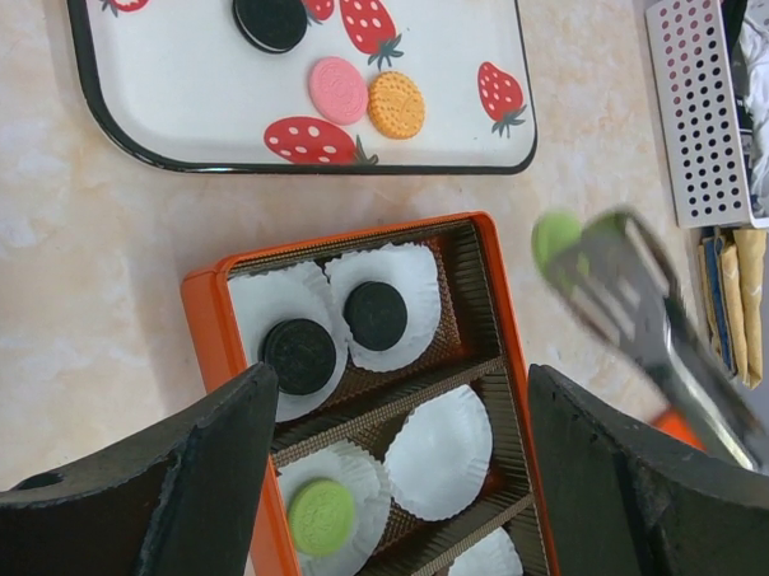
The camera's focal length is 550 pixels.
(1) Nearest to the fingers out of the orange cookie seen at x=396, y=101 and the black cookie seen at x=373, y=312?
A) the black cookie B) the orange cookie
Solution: A
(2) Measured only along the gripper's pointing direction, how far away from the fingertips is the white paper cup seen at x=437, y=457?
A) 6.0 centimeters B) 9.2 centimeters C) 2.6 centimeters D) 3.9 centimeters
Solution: B
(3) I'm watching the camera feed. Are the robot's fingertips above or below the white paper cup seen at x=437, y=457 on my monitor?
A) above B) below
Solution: A
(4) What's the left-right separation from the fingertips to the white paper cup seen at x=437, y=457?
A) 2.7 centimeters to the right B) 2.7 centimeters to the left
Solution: A
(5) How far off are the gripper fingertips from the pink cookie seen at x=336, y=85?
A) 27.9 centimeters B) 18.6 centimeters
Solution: A
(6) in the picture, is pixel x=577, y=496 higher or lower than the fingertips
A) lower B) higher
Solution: A
